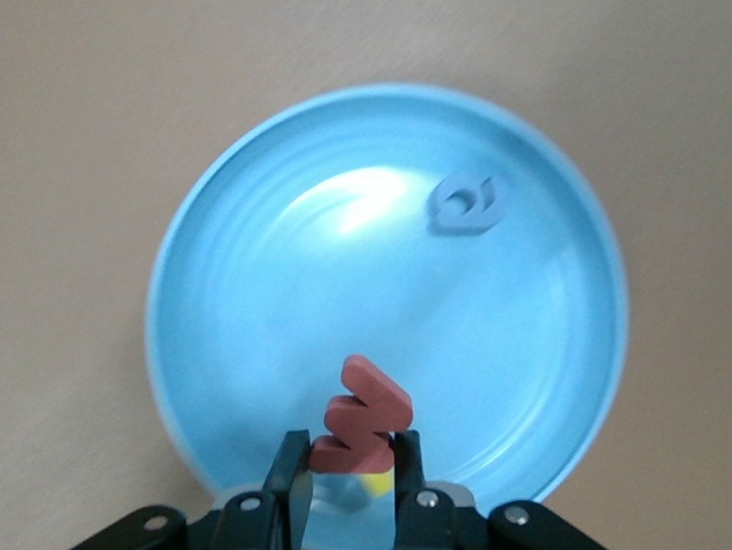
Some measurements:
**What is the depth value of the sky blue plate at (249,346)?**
23.2 cm

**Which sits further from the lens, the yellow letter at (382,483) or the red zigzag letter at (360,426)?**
the yellow letter

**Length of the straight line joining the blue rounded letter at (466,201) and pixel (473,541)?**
15.0 cm

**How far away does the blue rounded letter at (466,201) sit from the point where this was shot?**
22.8 cm

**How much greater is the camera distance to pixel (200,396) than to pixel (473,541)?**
11.3 cm

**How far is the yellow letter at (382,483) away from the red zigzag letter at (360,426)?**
9.5 cm

